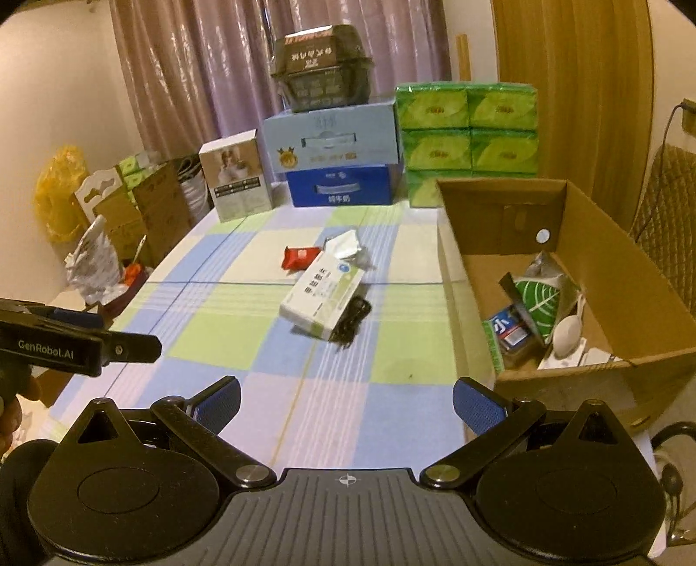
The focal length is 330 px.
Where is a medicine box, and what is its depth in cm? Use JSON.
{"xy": [324, 295], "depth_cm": 41.0}
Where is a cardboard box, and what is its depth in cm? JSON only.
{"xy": [609, 278], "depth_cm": 30.2}
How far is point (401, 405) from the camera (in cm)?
31.0
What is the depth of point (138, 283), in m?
1.039
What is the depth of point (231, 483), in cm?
5.4
